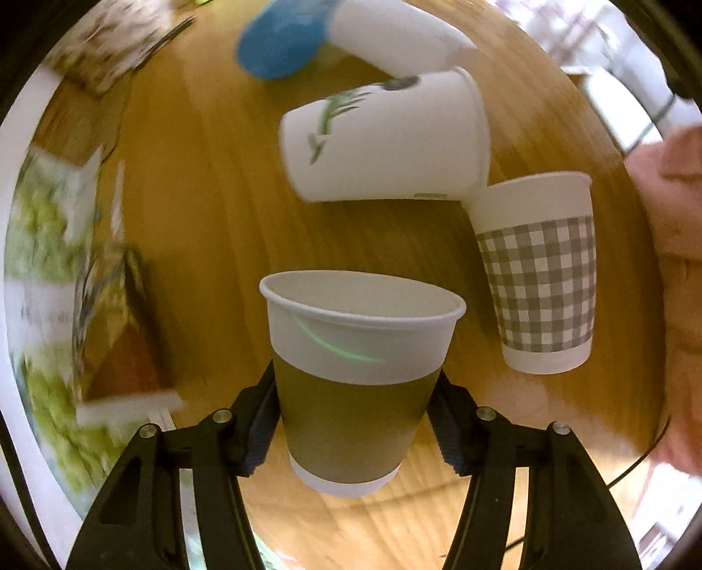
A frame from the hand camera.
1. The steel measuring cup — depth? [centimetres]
Not in the image.
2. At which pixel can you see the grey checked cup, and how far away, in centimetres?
column 544, row 272, 8.6 cm
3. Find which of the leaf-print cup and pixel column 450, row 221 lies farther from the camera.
Pixel column 450, row 221.
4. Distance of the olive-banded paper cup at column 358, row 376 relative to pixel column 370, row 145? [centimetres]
8.4 cm.
